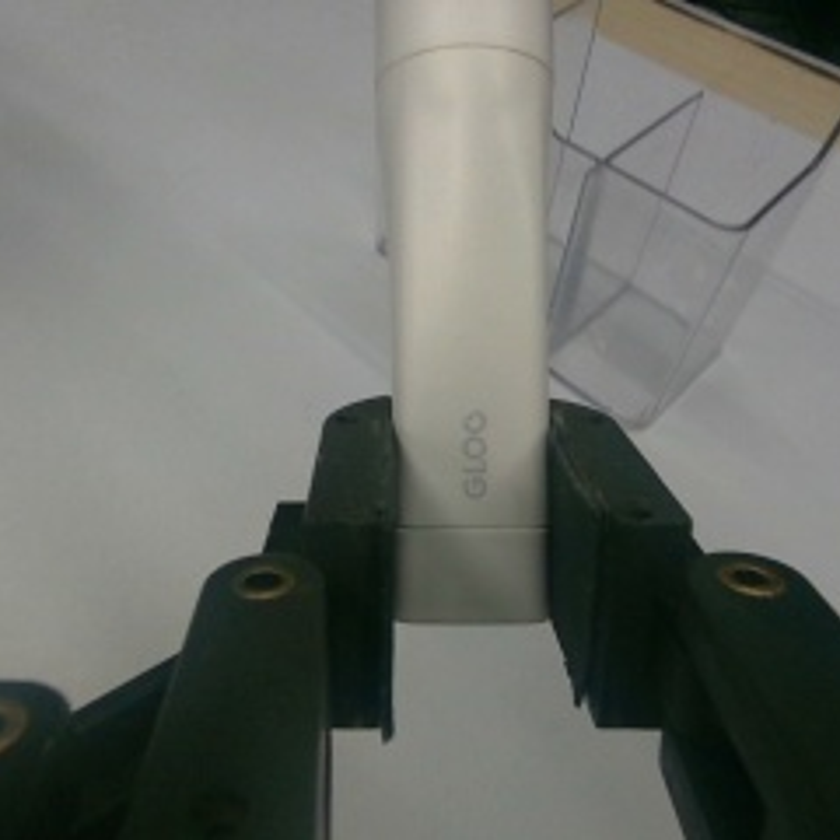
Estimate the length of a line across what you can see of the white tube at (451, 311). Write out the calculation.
Physical size ≈ 1.8 cm
Endpoints: (397, 311), (544, 311)
Apparent size = 544 - 397 = 147 px
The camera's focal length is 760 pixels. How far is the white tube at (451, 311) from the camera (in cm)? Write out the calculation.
Depth = focal length * physical size / apparent size = 760 * 1.8 / 147 = 9.3 cm
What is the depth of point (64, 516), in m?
0.23
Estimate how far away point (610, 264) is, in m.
0.21
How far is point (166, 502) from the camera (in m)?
0.23
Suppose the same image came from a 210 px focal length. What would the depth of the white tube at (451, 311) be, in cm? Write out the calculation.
Depth = focal length * physical size / apparent size = 210 * 1.8 / 147 = 2.6 cm
